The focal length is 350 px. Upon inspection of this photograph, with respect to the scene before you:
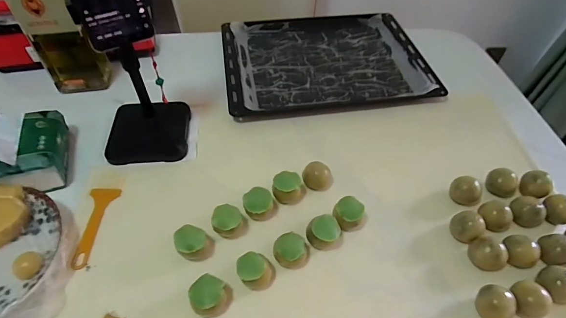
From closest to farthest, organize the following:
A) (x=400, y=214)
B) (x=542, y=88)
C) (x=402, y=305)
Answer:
(x=402, y=305)
(x=400, y=214)
(x=542, y=88)

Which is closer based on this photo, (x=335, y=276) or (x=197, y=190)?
(x=335, y=276)

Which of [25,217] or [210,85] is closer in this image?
[25,217]

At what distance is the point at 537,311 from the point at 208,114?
525mm

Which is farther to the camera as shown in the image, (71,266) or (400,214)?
(400,214)

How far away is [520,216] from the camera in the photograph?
1.571 ft

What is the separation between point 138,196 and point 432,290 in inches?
16.16

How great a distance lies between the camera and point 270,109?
2.037 feet

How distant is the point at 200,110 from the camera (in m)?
0.61

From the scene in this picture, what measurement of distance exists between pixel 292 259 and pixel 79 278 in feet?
0.85

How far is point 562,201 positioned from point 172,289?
20.59 inches

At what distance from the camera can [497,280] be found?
423mm

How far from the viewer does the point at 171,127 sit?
573mm

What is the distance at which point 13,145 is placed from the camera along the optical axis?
473 millimetres

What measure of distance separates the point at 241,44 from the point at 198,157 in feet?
1.00

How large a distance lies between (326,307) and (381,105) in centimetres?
37.4

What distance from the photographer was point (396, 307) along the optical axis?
41.8 cm

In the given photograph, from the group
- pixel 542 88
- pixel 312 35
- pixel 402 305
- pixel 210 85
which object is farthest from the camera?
pixel 542 88

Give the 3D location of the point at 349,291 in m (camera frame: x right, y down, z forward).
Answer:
(0.081, 0.161, 0.430)

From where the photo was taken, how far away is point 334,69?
2.302ft

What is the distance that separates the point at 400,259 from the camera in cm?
45.3

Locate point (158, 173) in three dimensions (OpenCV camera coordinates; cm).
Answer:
(-18.8, 2.2, 53.0)

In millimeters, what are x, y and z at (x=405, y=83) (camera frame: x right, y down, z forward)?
(234, -145, 676)
